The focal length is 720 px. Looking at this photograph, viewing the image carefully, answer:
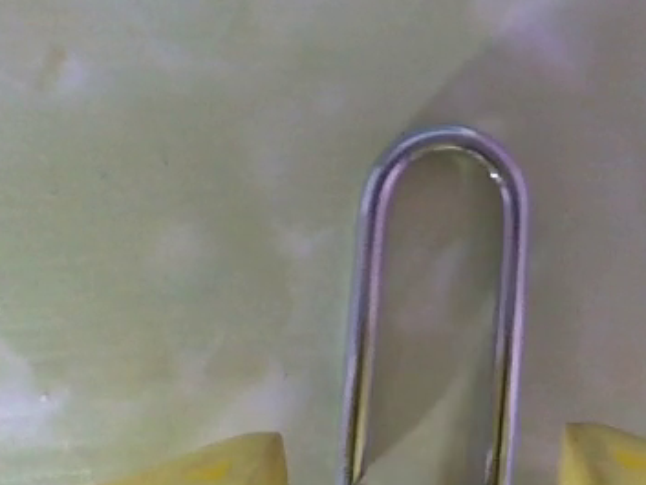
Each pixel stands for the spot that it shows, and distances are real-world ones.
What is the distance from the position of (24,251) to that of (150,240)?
16 mm

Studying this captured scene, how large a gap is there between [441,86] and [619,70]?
28 mm

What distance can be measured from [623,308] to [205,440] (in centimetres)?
6.5

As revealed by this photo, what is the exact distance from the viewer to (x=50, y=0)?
0.095 meters

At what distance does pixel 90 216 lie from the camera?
0.325ft

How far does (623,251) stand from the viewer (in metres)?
0.106

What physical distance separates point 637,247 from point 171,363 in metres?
0.071

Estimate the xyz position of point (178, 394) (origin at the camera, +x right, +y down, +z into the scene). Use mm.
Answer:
(-20, 21, 103)

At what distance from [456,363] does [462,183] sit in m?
0.027

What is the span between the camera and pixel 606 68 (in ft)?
0.334

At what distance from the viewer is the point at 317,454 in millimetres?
106

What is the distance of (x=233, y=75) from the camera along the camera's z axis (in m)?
0.098

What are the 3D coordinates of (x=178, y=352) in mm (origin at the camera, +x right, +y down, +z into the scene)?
(-19, 15, 102)

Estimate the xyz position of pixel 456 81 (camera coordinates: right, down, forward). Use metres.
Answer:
(0.019, -0.023, 0.100)

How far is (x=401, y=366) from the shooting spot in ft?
0.345

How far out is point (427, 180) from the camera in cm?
10.2

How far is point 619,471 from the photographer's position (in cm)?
7.5

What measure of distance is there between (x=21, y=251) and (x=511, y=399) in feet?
0.235
